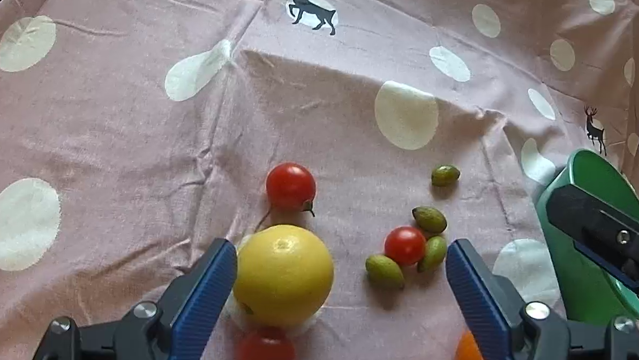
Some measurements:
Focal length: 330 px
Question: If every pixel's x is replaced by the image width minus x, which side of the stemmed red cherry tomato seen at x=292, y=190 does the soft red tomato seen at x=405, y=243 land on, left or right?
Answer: left

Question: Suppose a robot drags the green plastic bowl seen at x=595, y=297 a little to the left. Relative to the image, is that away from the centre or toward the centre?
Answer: toward the centre

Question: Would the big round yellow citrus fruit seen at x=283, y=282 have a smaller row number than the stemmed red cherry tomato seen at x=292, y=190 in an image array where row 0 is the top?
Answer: no

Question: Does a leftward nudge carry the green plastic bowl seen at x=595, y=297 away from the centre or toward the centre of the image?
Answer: toward the centre

